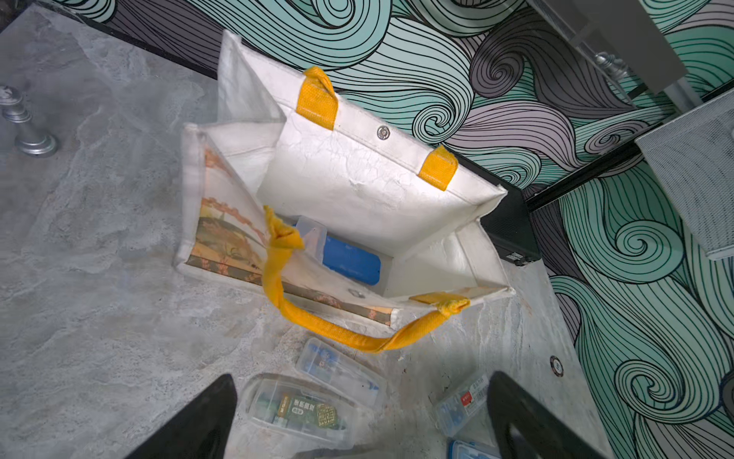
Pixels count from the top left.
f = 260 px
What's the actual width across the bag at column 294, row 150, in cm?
about 28.5 cm
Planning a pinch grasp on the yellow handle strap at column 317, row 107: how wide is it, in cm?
about 3.7 cm
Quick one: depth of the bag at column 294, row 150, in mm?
about 265 mm
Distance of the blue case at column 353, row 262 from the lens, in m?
about 0.404 m
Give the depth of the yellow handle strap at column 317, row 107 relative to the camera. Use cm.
about 25.0 cm
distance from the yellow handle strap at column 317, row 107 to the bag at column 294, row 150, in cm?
about 4.6 cm
